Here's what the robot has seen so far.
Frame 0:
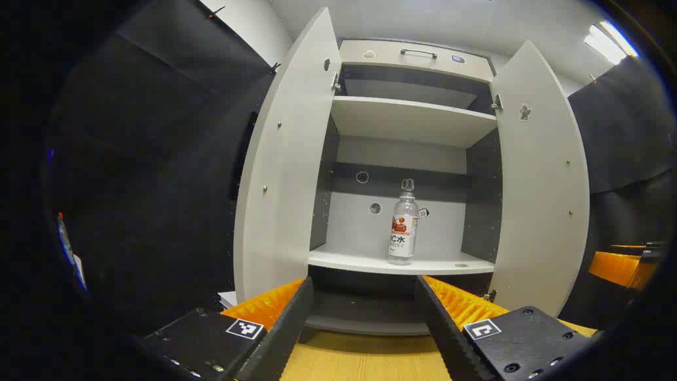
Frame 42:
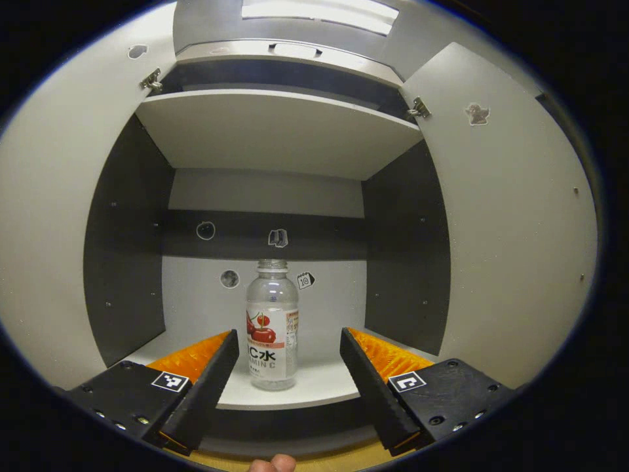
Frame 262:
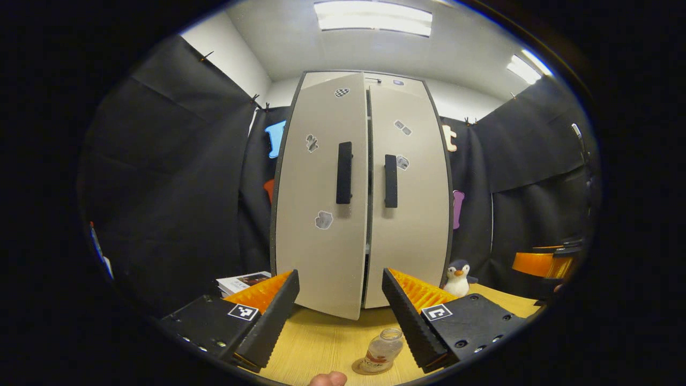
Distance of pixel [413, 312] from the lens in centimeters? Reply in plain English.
In camera coordinates, pixel [413, 312] has a depth of 7.1 centimeters.
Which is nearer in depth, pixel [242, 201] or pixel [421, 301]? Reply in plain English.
From the camera's viewpoint, the closer of pixel [242, 201] and pixel [421, 301] is pixel [421, 301].
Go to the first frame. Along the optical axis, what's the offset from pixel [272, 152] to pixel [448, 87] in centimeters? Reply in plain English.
From the camera, pixel [448, 87] is more distant than pixel [272, 152] by 28.5 centimeters.
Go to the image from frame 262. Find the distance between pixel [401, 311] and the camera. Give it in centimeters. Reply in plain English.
The camera is separated from pixel [401, 311] by 8.7 centimeters.
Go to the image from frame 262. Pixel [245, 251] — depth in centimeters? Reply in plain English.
Seen from the camera, pixel [245, 251] lies at a depth of 66.5 centimeters.
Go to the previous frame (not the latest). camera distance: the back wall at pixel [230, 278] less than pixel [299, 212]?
Yep
